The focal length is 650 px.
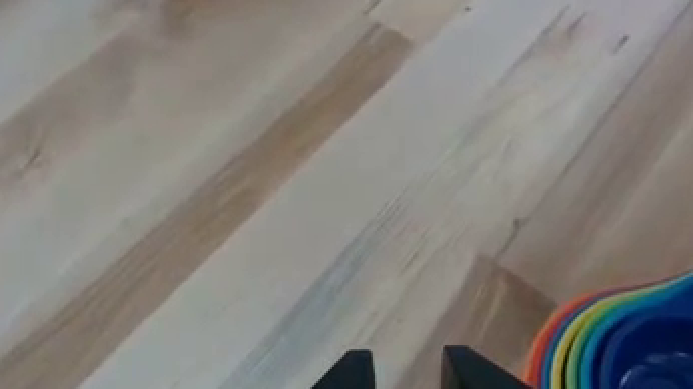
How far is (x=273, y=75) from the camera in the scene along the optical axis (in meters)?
0.34

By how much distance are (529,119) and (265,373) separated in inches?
7.19

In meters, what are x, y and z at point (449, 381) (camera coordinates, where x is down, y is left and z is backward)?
(0.028, -0.015, -0.095)

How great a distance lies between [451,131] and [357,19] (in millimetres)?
90

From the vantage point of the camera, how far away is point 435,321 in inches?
10.68

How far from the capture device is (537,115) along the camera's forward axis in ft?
1.09

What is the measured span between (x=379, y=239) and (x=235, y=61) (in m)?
0.13

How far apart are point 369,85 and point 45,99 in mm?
165

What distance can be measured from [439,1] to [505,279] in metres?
0.17

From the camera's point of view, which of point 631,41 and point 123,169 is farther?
point 631,41

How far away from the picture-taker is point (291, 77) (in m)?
0.34

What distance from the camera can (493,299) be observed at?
0.28 metres

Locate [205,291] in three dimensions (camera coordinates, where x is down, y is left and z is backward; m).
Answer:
(0.042, 0.061, -0.277)

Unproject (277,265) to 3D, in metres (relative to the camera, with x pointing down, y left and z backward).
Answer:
(0.032, 0.031, -0.285)

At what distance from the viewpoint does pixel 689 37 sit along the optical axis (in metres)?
0.37

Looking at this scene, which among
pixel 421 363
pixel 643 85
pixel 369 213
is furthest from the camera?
pixel 643 85

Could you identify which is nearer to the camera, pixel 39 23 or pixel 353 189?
pixel 353 189

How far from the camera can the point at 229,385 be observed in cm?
25.5

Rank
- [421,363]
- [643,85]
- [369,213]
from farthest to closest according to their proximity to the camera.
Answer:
1. [643,85]
2. [369,213]
3. [421,363]

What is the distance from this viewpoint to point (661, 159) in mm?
319

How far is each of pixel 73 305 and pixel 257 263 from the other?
0.08m

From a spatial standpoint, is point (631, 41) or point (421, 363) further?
point (631, 41)

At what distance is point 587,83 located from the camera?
34.6 cm
